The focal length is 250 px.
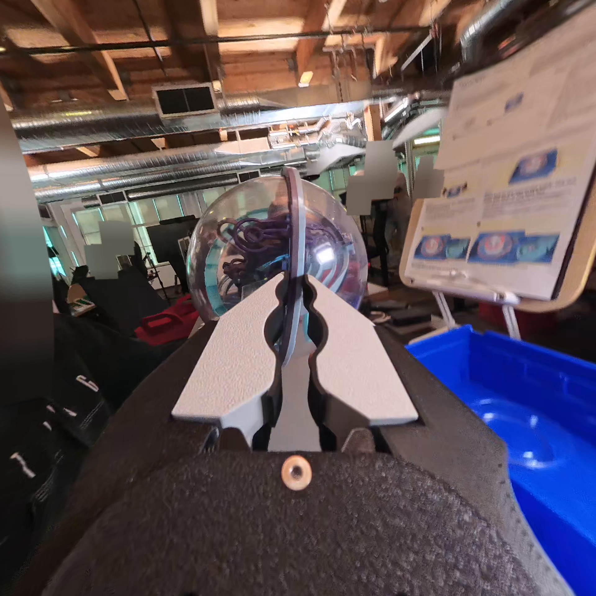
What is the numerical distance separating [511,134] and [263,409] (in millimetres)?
619

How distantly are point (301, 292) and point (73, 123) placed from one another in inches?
166.95

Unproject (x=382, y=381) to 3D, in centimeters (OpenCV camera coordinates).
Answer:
(2.5, 2.4, 7.3)

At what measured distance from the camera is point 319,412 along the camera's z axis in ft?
0.251

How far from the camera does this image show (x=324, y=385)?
0.235ft

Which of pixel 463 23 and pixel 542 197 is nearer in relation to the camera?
pixel 542 197

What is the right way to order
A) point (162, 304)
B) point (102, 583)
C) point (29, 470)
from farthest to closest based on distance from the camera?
1. point (162, 304)
2. point (29, 470)
3. point (102, 583)

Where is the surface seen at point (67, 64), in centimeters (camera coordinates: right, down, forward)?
(-275.1, -278.4, 298.4)

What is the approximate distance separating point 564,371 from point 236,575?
468 millimetres

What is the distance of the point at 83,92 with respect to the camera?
10.793 ft

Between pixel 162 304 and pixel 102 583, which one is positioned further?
pixel 162 304

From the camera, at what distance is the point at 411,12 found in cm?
307.9

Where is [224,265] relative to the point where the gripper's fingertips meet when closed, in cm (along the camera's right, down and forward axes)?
(-4.7, -0.6, 0.6)

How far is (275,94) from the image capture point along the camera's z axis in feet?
10.987

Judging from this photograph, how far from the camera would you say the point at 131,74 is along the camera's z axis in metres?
3.332

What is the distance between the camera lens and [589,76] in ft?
1.166

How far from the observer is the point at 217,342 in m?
0.086

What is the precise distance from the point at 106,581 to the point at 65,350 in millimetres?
480

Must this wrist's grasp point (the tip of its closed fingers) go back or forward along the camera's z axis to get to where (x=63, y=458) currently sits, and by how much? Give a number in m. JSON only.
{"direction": "forward", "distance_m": 0.157}

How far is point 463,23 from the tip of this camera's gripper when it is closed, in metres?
5.898

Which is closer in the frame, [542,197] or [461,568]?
[461,568]

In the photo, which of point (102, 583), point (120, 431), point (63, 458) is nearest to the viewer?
point (102, 583)

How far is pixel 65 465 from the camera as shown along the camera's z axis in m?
0.308

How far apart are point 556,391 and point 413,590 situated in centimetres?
46.0

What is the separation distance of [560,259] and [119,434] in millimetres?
511

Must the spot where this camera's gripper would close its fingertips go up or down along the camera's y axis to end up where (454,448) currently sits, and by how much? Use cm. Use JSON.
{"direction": "down", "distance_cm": 4.9}

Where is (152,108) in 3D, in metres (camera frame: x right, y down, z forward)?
(-1.747, -2.277, 3.004)
